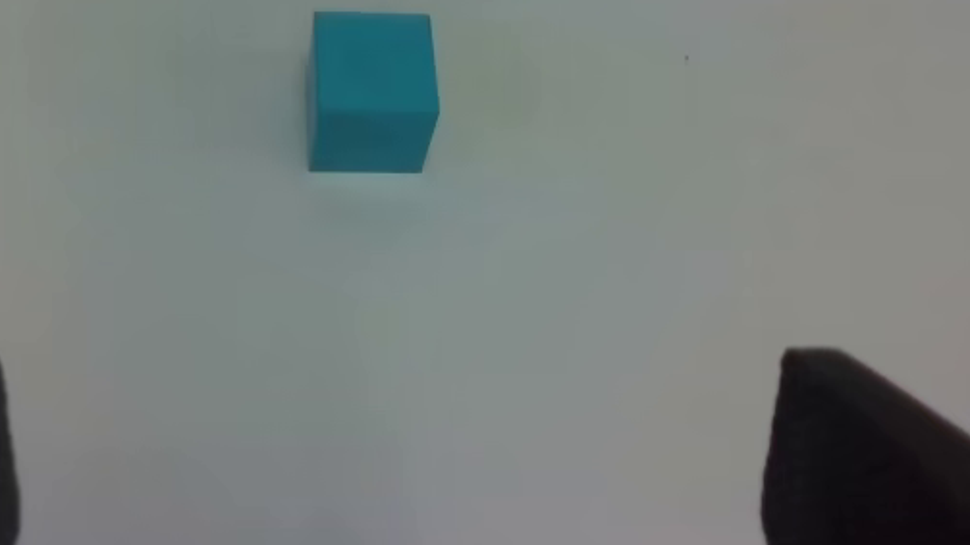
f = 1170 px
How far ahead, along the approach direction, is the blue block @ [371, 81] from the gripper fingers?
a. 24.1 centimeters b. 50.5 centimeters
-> a
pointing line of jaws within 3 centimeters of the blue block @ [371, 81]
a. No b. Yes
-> a
